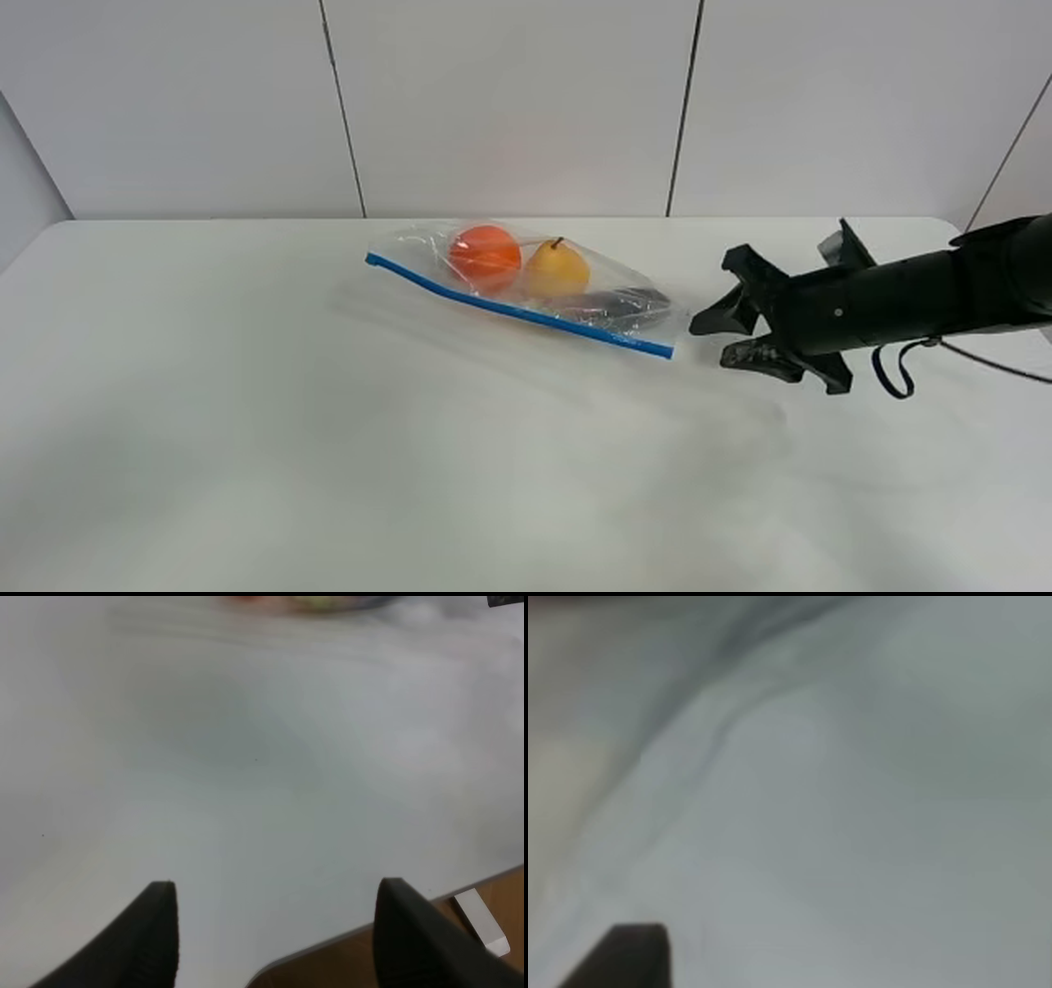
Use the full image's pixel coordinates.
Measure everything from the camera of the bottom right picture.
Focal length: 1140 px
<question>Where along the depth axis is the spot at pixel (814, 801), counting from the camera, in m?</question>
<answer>Estimated at 0.212 m.</answer>
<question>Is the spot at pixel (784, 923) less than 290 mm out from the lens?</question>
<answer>Yes</answer>
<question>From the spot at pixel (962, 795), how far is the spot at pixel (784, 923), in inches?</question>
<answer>The distance is about 2.1 in.</answer>
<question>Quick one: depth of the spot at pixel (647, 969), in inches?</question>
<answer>It's roughly 4.5 in from the lens.</answer>
